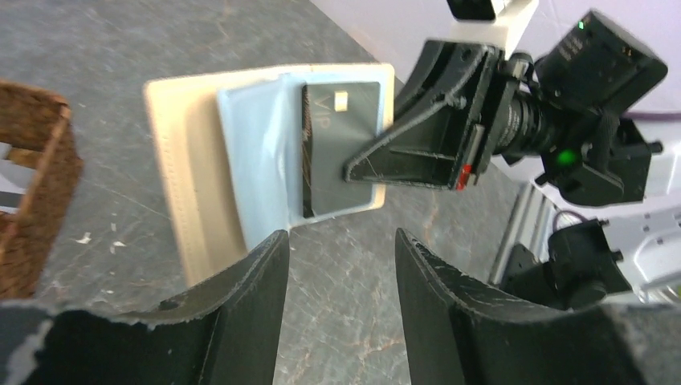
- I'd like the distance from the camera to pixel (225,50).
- It's roughly 20.1 in from the lens.
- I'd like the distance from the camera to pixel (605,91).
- It's roughly 9.8 in from the lens.
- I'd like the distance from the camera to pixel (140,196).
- It's roughly 13.0 in from the lens.
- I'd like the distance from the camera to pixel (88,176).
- It's roughly 12.5 in from the lens.
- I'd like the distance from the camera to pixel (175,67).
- It's roughly 17.4 in from the lens.
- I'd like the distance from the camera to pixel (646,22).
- It's roughly 19.8 in from the lens.
